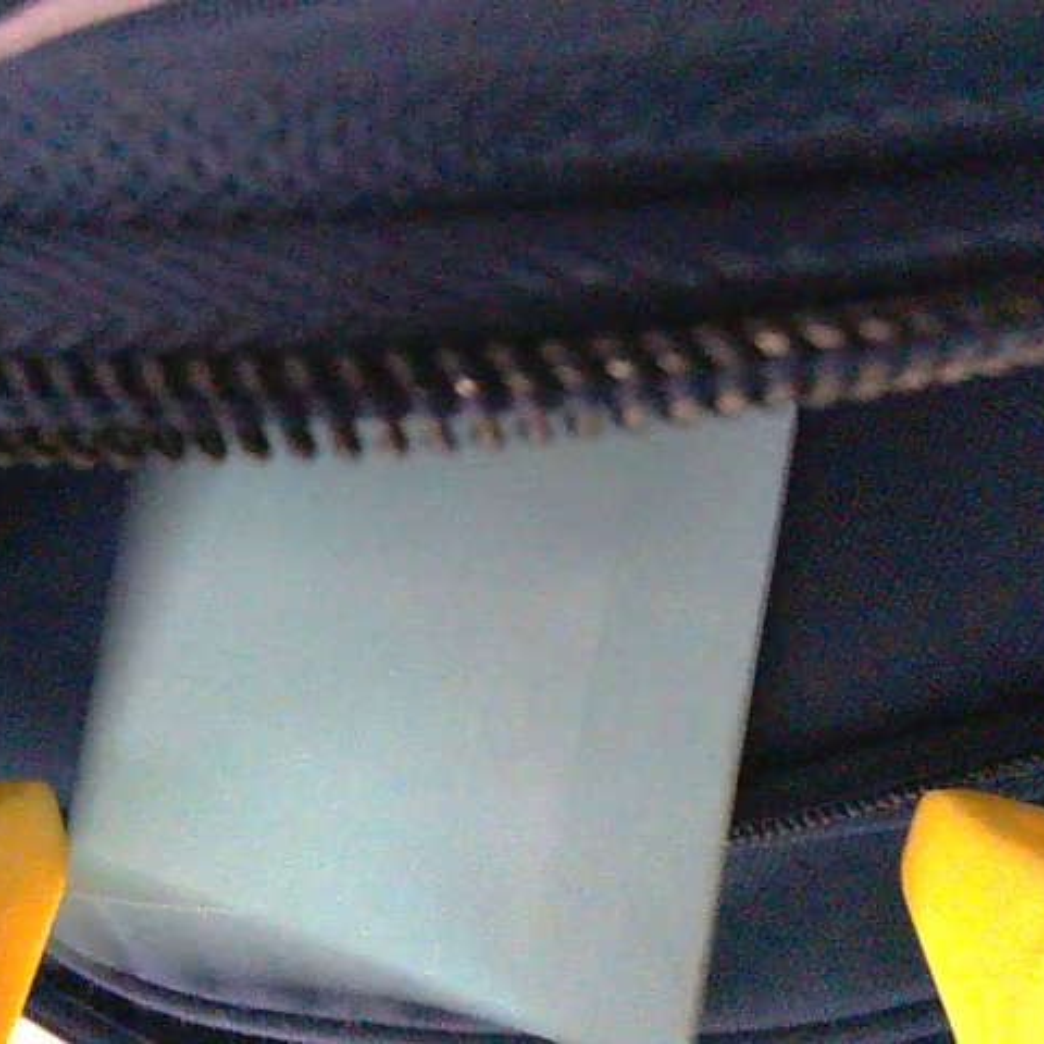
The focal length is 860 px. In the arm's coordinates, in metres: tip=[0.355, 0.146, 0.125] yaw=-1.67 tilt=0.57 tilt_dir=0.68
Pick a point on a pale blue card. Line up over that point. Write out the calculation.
Pale blue card: pixel (433, 721)
Spot straight below the gripper: (506, 806)
Error right in the image ~ -0.008 m
Error up in the image ~ 0.010 m
Image right, in the arm's axes = (cos(yaw), sin(yaw)) = (cos(-1.67), sin(-1.67)) = (-0.099, -0.995)
Image up, in the arm's axes = (-sin(yaw), cos(yaw)) = (0.995, -0.099)
Move = error right * image right + error up * image up = -0.008 * (-0.099, -0.995) + 0.010 * (0.995, -0.099) = (0.011, 0.007) m
Target = tip + move = (0.355, 0.146) + (0.011, 0.007) = (0.366, 0.153) m
Distance to move = sqrt(0.011**2 + 0.007**2) = 0.013 m
Already lined up (within 0.02 m)? 0.013 < 0.02, so yes
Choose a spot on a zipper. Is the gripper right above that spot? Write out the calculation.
Zipper: pixel (433, 388)
Spot straight below the gripper: (506, 806)
Error right in the image ~ 0.005 m, after correcting for the viewing angle (in raw pixels, the point is left of the landing spot)
Error up in the image ~ 0.046 m
Image right, in the arm's axes = (cos(yaw), sin(yaw)) = (cos(-1.67), sin(-1.67)) = (-0.099, -0.995)
Image up, in the arm's axes = (-sin(yaw), cos(yaw)) = (0.995, -0.099)
Move = error right * image right + error up * image up = 0.005 * (-0.099, -0.995) + 0.046 * (0.995, -0.099) = (0.045, -0.010) m
Target = tip + move = (0.355, 0.146) + (0.045, -0.010) = (0.400, 0.136) m
Distance to move = sqrt(0.045**2 + (-0.010)**2) = 0.046 m
Lined up (within 0.02 m)? 0.046 >= 0.02, so no
